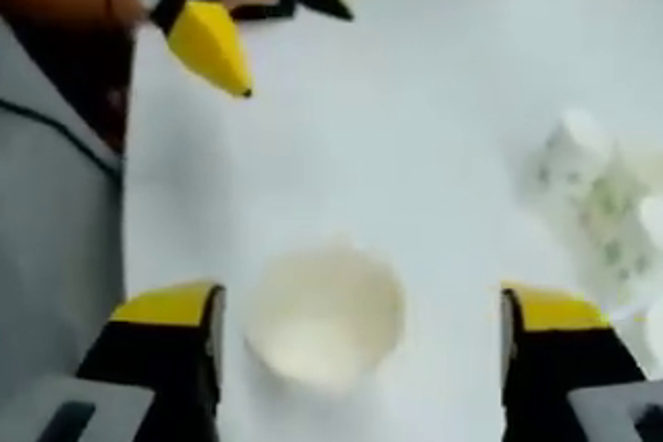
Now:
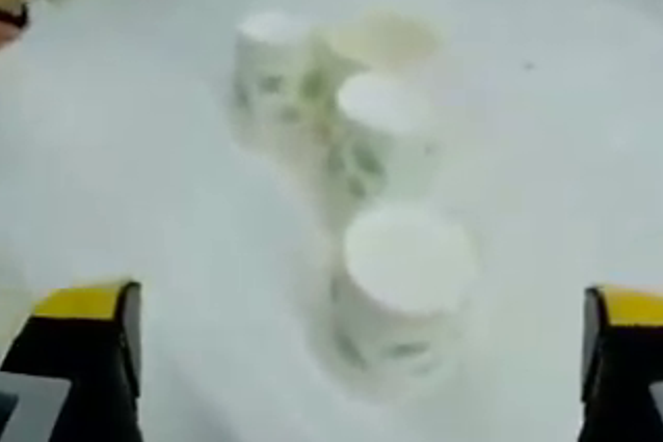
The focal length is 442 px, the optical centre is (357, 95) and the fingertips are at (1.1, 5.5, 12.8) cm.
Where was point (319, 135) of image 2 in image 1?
[582, 221]
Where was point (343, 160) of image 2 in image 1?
[622, 256]
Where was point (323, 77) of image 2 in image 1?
[608, 182]
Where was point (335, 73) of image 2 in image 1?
[625, 185]
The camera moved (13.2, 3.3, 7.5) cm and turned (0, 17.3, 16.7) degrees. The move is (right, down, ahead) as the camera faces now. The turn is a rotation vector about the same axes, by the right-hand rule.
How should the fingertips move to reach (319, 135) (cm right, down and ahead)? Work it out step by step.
Same point in image 1: (582, 221)
Lens distortion: too large to triangulate
Depth by eye ≈ 30.4 cm
Right of the camera = (x - centre x) * depth / focal length = (319 - 357) * 30.4 / 442 = -2.6 cm
Down from the camera = (y - centre y) * depth / focal length = (135 - 95) * 30.4 / 442 = 2.8 cm
From the fingertips = (right, down, depth) - fingertips = (-2.6, 2.8, 30.4) - (1.1, 5.5, 12.8) = (-3.7, -2.7, 17.6) cm
Between the fingers? no
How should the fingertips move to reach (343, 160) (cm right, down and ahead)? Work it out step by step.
Same point in image 1: (622, 256)
Lens distortion: too large to triangulate
Depth by eye ≈ 22.2 cm
Right of the camera = (x - centre x) * depth / focal length = (343 - 357) * 22.2 / 442 = -0.7 cm
Down from the camera = (y - centre y) * depth / focal length = (160 - 95) * 22.2 / 442 = 3.3 cm
From the fingertips = (right, down, depth) - fingertips = (-0.7, 3.3, 22.2) - (1.1, 5.5, 12.8) = (-1.8, -2.2, 9.4) cm
Between the fingers? no
